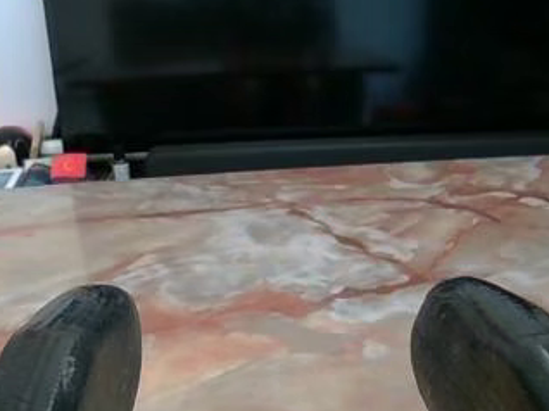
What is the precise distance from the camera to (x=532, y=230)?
628 millimetres

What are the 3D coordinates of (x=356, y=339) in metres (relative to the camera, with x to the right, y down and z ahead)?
(0.053, 0.088, 0.452)

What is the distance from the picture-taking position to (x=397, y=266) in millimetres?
558

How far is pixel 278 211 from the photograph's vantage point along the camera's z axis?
709mm

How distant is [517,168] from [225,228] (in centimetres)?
37.5

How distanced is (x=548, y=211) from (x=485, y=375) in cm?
63.6

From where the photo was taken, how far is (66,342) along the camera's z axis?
7.6 centimetres

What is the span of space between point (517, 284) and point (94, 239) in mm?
376

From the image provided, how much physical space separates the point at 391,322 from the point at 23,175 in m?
0.95

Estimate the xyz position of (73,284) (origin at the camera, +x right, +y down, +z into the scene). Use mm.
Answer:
(-164, 64, 554)

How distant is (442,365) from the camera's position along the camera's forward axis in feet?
0.31

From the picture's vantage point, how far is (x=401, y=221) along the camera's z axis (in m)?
0.66

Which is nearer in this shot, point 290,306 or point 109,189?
point 290,306

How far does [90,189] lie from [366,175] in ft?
1.09

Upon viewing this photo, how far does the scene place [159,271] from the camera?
57.0 centimetres

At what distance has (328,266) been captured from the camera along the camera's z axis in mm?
564

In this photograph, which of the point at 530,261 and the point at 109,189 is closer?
the point at 530,261

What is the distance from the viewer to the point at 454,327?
9.3cm

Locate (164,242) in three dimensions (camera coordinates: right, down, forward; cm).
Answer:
(-10.1, 3.4, 63.3)

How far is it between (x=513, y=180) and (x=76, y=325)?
75.9 centimetres
